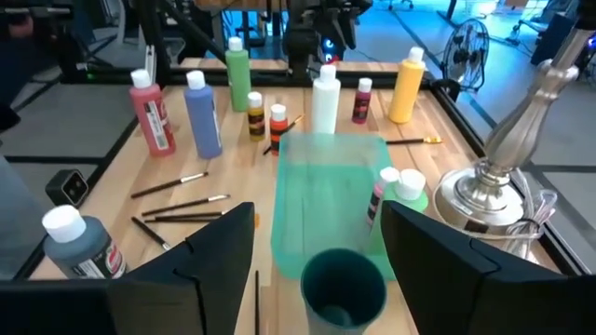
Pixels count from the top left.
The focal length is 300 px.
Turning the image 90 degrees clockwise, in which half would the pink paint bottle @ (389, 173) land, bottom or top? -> Bottom
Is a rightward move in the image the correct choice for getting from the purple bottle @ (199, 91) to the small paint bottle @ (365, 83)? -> Yes
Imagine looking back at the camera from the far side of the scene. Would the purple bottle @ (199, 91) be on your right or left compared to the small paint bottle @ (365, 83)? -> Right
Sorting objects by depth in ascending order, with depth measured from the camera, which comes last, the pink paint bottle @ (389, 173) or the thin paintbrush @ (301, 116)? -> The thin paintbrush
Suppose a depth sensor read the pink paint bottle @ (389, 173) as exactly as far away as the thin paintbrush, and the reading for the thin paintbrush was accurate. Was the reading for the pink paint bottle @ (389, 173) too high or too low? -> Too high
